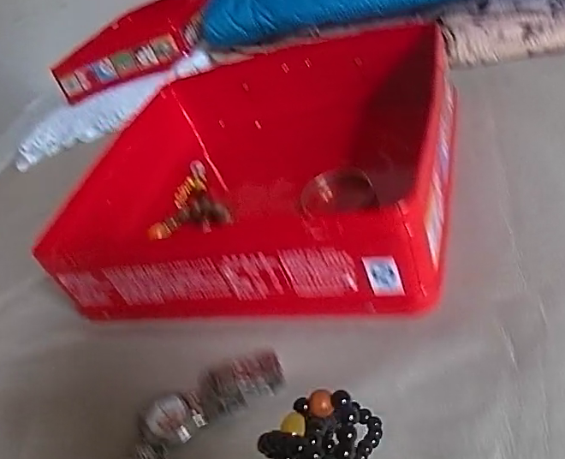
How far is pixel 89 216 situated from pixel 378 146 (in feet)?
0.714

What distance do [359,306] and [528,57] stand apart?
312 millimetres

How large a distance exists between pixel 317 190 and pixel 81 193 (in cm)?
16.9

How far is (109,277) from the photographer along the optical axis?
12.05 inches

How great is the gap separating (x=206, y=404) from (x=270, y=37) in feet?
1.393

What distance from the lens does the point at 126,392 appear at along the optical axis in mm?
288

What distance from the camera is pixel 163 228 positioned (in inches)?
15.32

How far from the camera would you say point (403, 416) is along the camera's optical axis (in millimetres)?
214

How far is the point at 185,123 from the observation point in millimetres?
489

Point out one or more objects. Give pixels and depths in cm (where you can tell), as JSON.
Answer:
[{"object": "bunched black bead necklace", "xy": [319, 451]}, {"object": "wristwatch", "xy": [182, 416], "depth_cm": 25.0}]

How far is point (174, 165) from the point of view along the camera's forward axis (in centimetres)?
47.1

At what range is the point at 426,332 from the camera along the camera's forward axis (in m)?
0.244

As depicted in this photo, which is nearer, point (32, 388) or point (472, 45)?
point (32, 388)

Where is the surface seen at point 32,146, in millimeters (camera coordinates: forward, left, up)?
(677, 348, 131)

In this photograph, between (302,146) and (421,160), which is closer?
(421,160)

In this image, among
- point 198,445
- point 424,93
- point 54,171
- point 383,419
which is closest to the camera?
point 383,419

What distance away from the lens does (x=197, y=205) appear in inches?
15.15

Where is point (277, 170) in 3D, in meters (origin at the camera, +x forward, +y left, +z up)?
(0.408, 0.004, 0.046)
